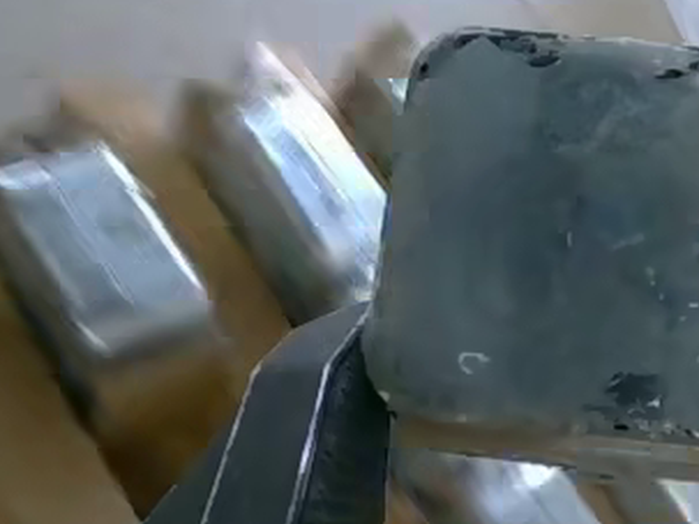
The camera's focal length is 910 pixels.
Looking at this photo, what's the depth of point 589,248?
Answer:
8 cm
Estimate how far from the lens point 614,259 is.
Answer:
8 cm
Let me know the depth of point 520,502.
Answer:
17 cm
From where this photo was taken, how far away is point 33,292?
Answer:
16 cm
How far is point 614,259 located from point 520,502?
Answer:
10 cm
